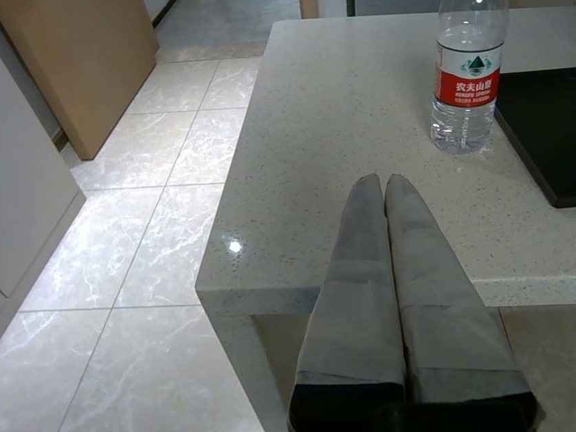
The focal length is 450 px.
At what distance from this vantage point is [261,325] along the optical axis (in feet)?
1.422

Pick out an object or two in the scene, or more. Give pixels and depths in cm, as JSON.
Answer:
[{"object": "tiled floor", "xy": [130, 236], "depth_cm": 183.9}]

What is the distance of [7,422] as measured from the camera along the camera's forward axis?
133.2 cm

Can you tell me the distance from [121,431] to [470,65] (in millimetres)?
1256

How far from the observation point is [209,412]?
1.246m

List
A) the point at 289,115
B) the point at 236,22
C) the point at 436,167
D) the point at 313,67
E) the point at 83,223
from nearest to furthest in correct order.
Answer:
the point at 436,167, the point at 289,115, the point at 313,67, the point at 83,223, the point at 236,22

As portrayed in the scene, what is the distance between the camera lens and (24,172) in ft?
5.552

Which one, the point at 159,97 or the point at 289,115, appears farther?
the point at 159,97

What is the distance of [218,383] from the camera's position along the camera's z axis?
130.6 centimetres

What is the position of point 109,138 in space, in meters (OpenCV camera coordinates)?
(-0.924, -0.408, 2.451)

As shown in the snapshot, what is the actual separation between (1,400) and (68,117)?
1.243 meters

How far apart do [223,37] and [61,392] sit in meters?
2.862

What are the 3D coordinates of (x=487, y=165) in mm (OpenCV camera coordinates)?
(219, -55, 463)

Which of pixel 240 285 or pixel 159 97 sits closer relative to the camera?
pixel 240 285

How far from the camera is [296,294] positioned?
0.380 m

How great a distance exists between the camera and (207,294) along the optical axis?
393 millimetres

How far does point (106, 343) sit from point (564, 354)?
1352 mm

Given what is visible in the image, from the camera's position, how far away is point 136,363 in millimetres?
1398
